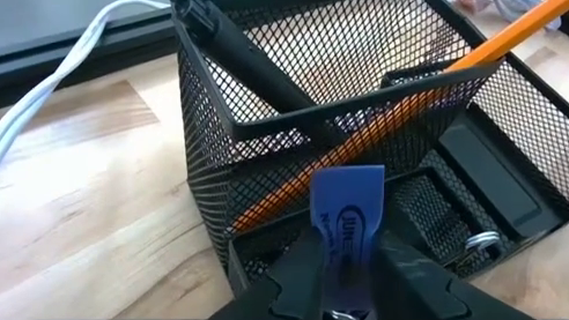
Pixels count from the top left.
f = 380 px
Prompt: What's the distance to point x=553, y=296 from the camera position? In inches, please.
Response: 7.2

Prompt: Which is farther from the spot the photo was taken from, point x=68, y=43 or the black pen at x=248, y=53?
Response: point x=68, y=43

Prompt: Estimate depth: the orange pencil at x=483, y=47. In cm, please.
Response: 12.5

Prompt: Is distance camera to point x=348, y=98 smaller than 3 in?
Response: No.

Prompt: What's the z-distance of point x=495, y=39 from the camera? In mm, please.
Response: 123

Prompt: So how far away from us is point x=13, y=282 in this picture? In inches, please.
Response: 6.1

